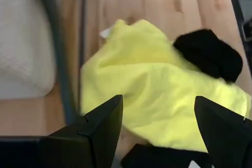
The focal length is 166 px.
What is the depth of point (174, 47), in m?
0.28
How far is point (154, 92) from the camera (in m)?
0.23
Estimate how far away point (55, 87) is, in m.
0.27
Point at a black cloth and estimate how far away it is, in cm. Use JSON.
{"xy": [210, 53], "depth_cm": 27.7}
